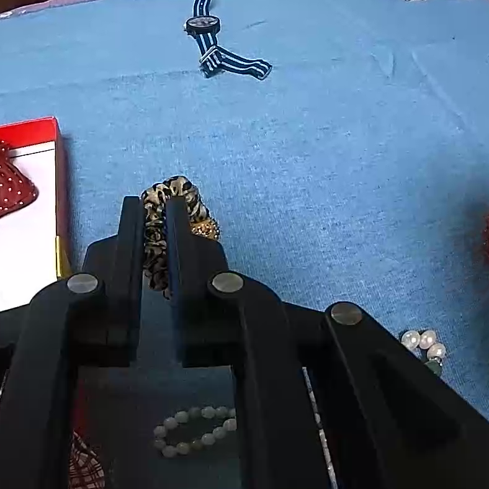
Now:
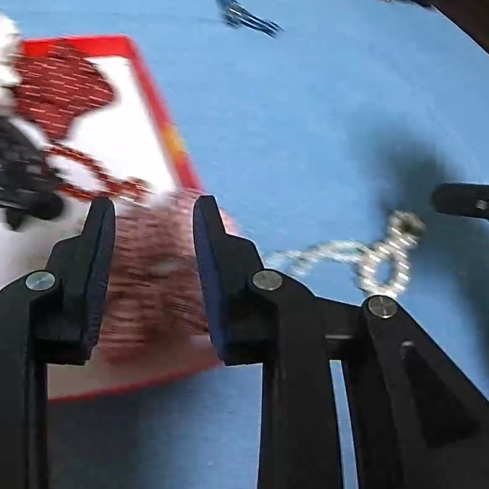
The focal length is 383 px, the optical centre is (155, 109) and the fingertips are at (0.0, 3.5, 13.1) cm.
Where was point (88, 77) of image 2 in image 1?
out of view
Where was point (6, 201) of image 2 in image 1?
out of view
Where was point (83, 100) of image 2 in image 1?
out of view
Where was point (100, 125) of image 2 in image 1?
[5, 229]
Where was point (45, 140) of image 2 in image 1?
out of view
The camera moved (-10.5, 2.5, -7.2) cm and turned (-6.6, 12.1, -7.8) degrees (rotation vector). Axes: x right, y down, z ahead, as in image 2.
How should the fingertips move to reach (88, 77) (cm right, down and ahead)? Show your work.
Match in image 1: out of view, so can't triangulate
Depth: about 28.3 cm
Right of the camera = (x - centre x) * depth / focal length = (88 - 155) * 28.3 / 383 = -5.0 cm
Down from the camera = (y - centre y) * depth / focal length = (77 - 109) * 28.3 / 383 = -2.4 cm
Offset = (right, down, depth) - fingertips = (-5.0, -2.4, 28.3) - (0.0, 3.5, 13.1) = (-5.0, -5.9, 15.2) cm
If I closed now, would that point be between the fingertips? no
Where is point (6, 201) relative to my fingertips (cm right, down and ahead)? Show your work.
Match in image 1: out of view, so can't triangulate
Depth: about 19.5 cm
Right of the camera: about -8.2 cm
Down from the camera: about 5.1 cm
Offset = (right, down, depth) - fingertips = (-8.2, 5.1, 19.5) - (0.0, 3.5, 13.1) = (-8.2, 1.6, 6.4) cm
If I closed now, would that point be between the fingertips? no
